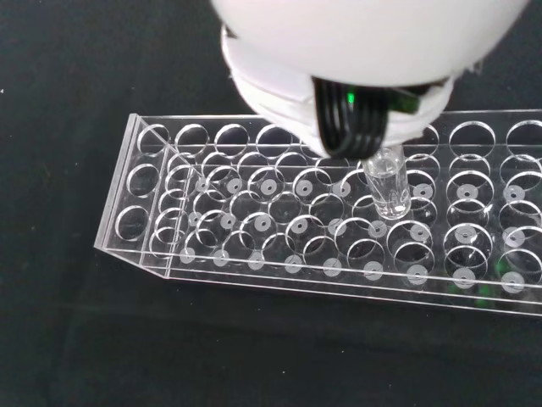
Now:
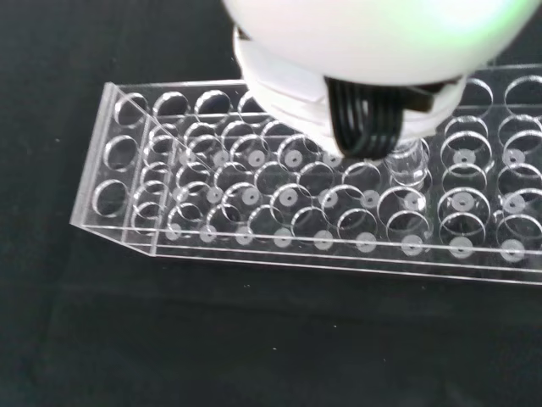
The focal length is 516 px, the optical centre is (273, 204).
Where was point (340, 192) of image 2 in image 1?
[350, 223]
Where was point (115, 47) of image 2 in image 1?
[135, 77]
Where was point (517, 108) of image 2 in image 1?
[517, 148]
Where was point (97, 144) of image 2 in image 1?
[120, 171]
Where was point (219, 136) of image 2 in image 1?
[235, 166]
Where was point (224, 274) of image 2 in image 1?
[236, 298]
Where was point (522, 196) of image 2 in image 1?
[522, 231]
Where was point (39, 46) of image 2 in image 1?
[61, 73]
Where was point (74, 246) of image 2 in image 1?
[90, 267]
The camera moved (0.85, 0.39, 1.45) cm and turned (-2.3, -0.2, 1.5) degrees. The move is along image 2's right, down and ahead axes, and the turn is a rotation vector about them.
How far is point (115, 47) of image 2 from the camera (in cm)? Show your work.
In image 1: (135, 77)
Lens distortion: small
Corrected for the turn = (135, 77) rotated by (2.3, 0.2, -1.5) degrees = (132, 59)
Disparity in x = 132 − 115 = 17 px
Pixels from centre = 132 − 273 = -141 px
Depth = (focal length × move right − pixels from centre × move ahead) ÷ disparity = (516 × 0.85 − (-141) × 1.45) ÷ 17 = (438.6 − (-204.45)) ÷ 17 = 643.05 ÷ 17 = 37.8 cm
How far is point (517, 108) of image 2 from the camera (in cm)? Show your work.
In image 1: (517, 148)
Lens distortion: small
Corrected for the turn = (517, 148) rotated by (2.3, 0.2, -1.5) degrees = (519, 120)
Disparity in y = 120 − 108 = 12 px
Pixels from centre = 120 − 204 = -84 px
Depth = (focal length × move down − pixels from centre × move ahead) ÷ disparity = (516 × 0.39 − (-84) × 1.45) ÷ 12 = (201.24 − (-121.8)) ÷ 12 = 323.04 ÷ 12 = 26.9 cm
